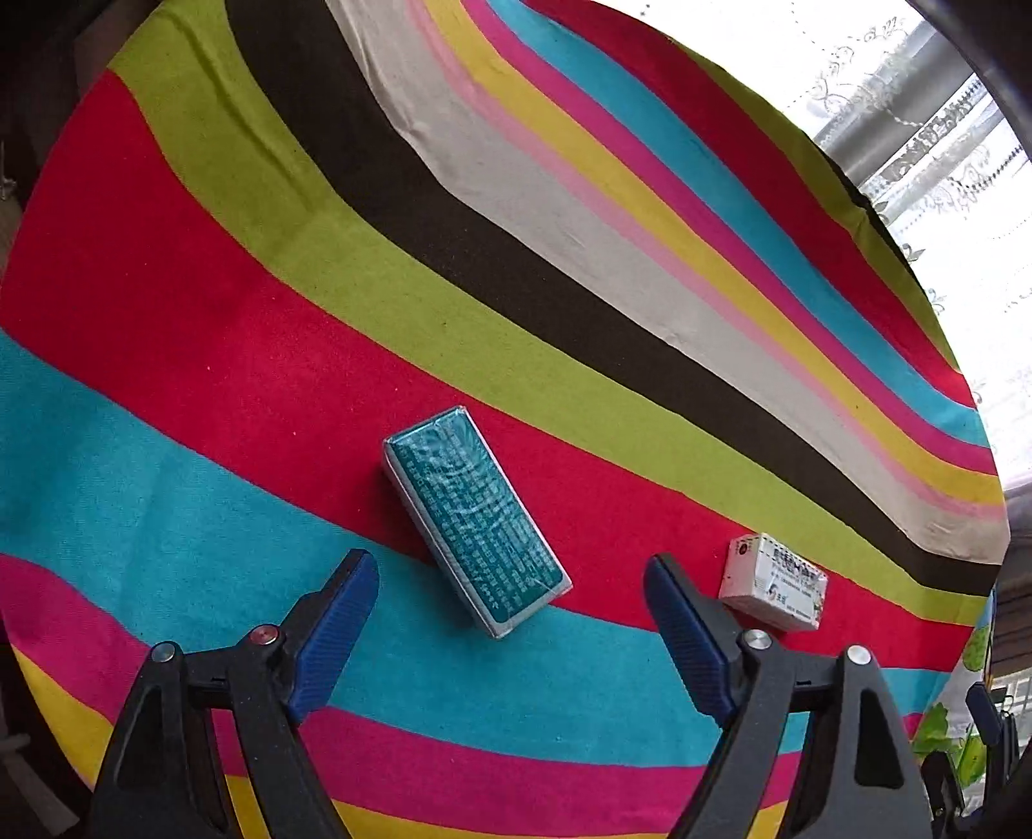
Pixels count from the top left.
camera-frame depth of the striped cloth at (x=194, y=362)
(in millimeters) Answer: Roughly 98 mm.
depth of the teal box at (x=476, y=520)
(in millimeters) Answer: Roughly 119 mm.
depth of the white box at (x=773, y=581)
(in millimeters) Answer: Roughly 151 mm.
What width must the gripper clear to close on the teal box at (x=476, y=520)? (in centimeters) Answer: I'd put it at 3.2 cm.
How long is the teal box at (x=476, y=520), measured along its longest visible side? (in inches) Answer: It measures roughly 2.7 in.
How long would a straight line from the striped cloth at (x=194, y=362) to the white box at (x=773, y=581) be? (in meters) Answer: 0.252 m or so.
